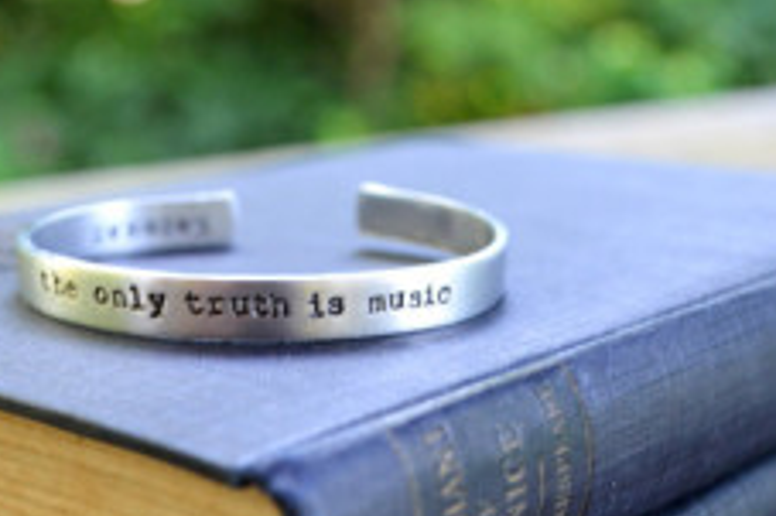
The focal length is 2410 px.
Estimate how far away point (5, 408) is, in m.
0.28
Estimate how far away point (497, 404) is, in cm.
28.4
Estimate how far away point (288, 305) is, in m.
0.30
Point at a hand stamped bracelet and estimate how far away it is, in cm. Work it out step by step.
Location: (258, 302)
Opposite edges: (22, 271), (504, 271)
Size in pixels = 504 - 22 = 482 px
Actual size ≈ 6.1 cm
Distance from the camera = focal length · actual size / size in pixels = 2410 · 6.1 / 482 = 30.5 cm
